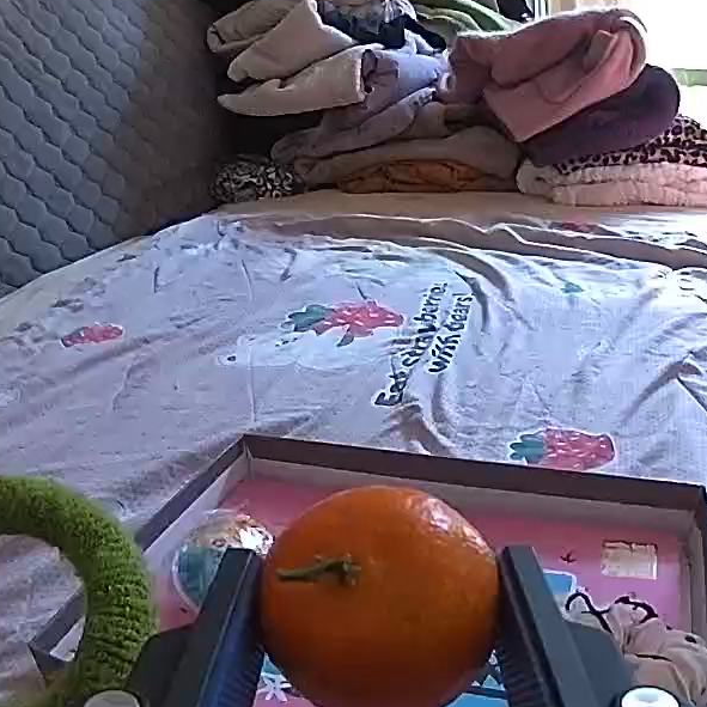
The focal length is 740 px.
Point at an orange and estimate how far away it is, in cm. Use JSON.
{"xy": [379, 602], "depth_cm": 10.1}
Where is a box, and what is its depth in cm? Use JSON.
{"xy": [702, 560], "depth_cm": 35.8}
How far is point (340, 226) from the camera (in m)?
1.022
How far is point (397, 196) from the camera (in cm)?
130.4
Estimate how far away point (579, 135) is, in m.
1.180
